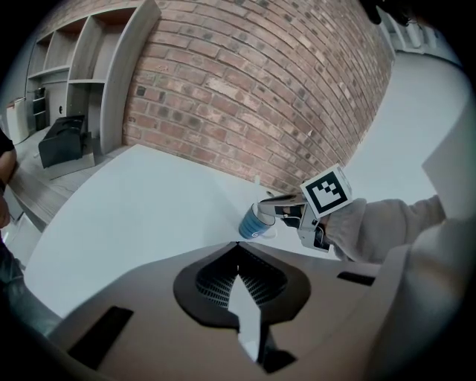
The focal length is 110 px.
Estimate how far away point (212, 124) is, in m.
0.421
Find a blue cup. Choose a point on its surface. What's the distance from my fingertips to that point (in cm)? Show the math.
Where the fingertips would meet: pixel (245, 240), depth ≈ 11.0 cm
Blue cup: pixel (255, 224), depth ≈ 26.2 cm
Ahead = object depth - fingertip depth = 26.2 - 11.0 = 15.2 cm
Right of the fingertips ≈ 3.6 cm
Down from the fingertips ≈ 3.2 cm
Total distance = sqrt(ahead^2 + right^2 + down^2) = sqrt(15.2^2 + 3.6^2 + 3.2^2) = 15.9 cm
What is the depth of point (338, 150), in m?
0.590
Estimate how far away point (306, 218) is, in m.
0.174
